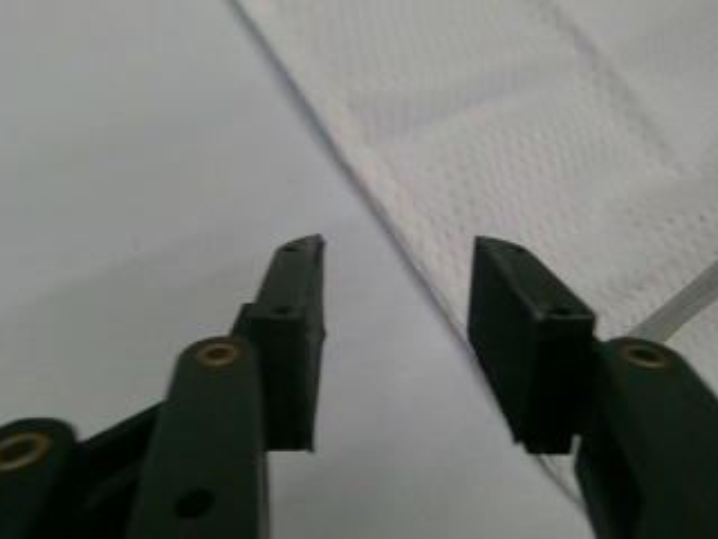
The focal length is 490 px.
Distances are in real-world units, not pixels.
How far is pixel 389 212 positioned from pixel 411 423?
72 mm

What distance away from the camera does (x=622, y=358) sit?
0.073 meters

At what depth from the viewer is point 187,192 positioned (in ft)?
0.519

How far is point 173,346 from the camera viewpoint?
0.458 ft

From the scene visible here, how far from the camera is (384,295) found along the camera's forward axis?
0.162 metres

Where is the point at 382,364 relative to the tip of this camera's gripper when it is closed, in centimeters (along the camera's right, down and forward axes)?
(-0.1, 2.4, 4.0)

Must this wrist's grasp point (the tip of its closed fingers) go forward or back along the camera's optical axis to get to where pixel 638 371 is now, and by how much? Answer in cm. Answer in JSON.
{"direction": "back", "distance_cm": 4.3}

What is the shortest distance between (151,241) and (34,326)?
40 mm

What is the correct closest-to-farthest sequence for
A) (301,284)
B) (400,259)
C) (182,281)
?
1. (301,284)
2. (182,281)
3. (400,259)

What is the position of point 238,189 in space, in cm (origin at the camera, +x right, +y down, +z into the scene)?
(-4.0, -2.7, 16.3)

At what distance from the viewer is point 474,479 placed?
0.482 feet

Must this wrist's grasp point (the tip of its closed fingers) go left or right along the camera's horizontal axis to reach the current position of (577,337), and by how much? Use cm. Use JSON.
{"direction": "right", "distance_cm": 2.6}

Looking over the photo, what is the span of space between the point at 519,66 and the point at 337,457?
0.179 m

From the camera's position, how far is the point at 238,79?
0.179 metres

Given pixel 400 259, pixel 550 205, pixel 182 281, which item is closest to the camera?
pixel 182 281

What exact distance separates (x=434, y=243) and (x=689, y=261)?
0.363ft

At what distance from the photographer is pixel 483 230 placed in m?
0.180

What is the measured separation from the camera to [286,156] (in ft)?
0.565

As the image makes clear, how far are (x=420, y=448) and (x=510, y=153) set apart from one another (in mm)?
120

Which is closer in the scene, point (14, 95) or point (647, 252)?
point (14, 95)

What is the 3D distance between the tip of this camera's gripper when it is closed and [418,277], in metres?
0.057

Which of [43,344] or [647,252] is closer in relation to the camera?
[43,344]

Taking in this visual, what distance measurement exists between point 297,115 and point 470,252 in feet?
0.265

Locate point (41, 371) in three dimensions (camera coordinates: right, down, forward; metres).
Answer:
(-0.086, 0.028, 0.129)

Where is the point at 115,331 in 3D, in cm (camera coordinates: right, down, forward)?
(-7.0, 1.8, 13.7)

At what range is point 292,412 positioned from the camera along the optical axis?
8.0 centimetres

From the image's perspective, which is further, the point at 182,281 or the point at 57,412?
the point at 182,281
